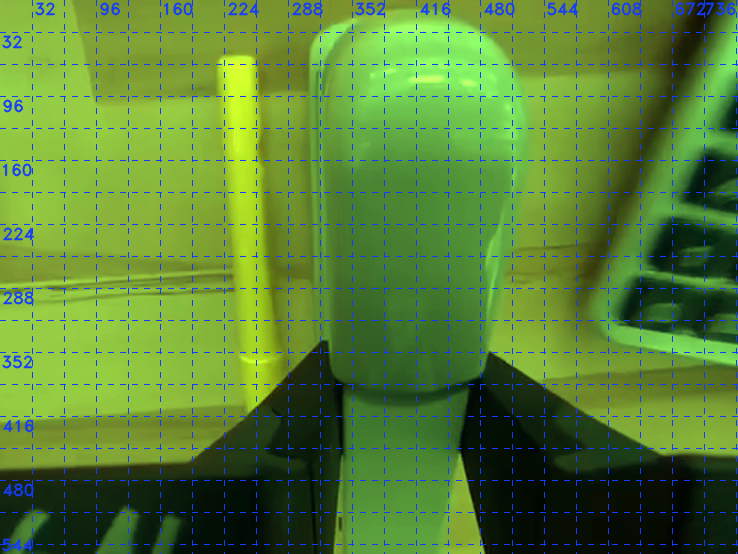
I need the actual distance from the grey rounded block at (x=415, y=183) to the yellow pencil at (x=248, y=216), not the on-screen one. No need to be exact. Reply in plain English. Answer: It comes to 7 cm.
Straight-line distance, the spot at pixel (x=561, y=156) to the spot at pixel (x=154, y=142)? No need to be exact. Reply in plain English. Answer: Looks like 10 cm.
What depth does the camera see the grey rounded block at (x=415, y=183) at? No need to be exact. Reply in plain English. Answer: Depth: 7 cm.
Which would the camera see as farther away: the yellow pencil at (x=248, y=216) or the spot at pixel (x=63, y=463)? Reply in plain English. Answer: The spot at pixel (x=63, y=463).
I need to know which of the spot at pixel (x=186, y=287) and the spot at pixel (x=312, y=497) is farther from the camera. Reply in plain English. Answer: The spot at pixel (x=186, y=287).
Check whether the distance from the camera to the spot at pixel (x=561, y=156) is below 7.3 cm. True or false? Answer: false
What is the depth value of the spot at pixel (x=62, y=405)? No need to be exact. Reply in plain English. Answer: Maybe 15 cm.
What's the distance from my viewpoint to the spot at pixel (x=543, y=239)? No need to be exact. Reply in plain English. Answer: 14 cm, roughly.
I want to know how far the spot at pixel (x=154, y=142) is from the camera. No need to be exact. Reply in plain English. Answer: Approximately 12 cm.
